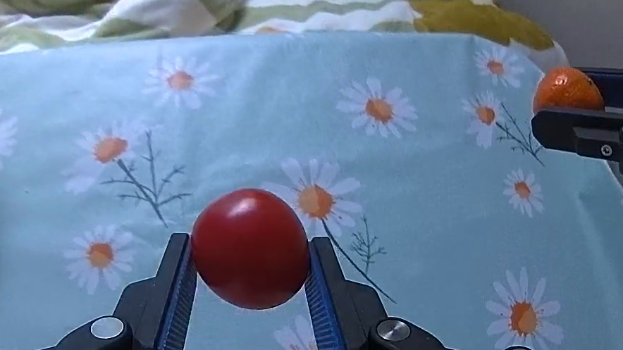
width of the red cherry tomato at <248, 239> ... 2.9 centimeters
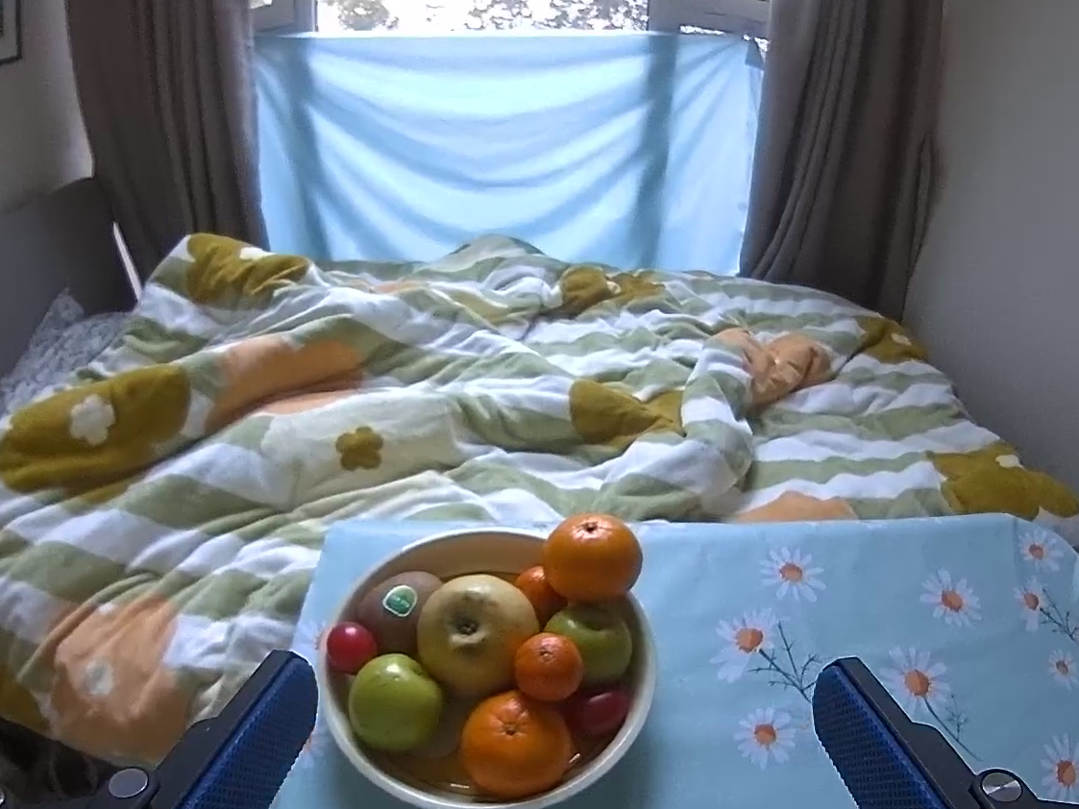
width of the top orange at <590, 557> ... 5.7 centimeters
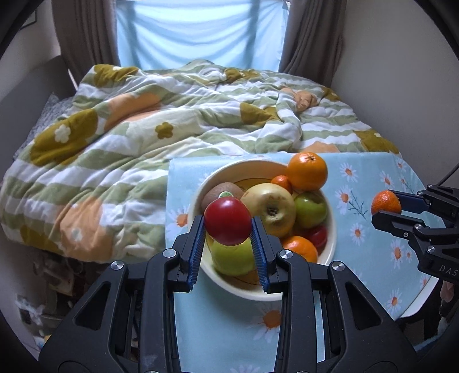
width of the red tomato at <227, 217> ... 2.9 centimeters
